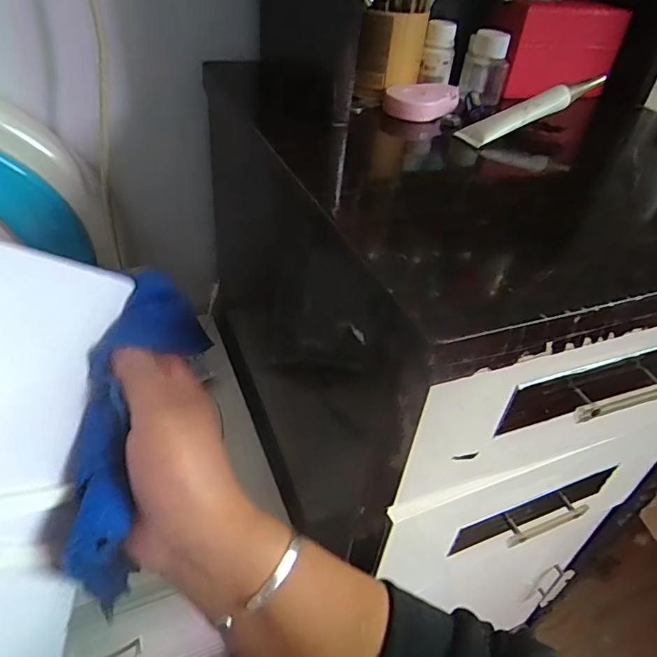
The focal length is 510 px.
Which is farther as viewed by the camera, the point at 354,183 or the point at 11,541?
the point at 354,183

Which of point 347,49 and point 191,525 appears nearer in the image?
point 191,525

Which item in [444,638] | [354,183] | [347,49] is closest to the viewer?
[444,638]

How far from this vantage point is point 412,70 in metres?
0.440

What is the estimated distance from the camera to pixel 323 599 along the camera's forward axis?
0.868 ft

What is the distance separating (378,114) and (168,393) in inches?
11.95

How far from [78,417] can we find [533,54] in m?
0.568

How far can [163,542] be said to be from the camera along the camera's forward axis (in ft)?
0.840

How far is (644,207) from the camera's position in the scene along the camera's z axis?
2.129ft

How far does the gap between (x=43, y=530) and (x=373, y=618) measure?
17.4 cm

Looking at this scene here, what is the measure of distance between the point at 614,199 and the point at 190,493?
0.677 m

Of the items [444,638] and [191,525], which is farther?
[444,638]

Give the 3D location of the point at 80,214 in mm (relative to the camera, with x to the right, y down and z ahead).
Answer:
(-254, -117, 525)

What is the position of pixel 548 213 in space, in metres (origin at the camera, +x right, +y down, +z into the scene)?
(0.290, -0.151, 0.676)

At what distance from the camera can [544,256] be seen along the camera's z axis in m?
0.731

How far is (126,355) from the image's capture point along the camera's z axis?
0.273 meters

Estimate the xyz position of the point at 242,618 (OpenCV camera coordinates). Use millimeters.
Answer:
(-44, 146, 259)

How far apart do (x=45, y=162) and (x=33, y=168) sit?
0.041 ft

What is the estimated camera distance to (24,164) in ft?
1.582

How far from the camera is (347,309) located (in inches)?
23.02

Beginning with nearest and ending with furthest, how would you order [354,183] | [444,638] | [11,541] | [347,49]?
[11,541], [444,638], [347,49], [354,183]

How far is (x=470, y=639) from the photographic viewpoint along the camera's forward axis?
28.3 cm

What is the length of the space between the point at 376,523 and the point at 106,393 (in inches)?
7.59
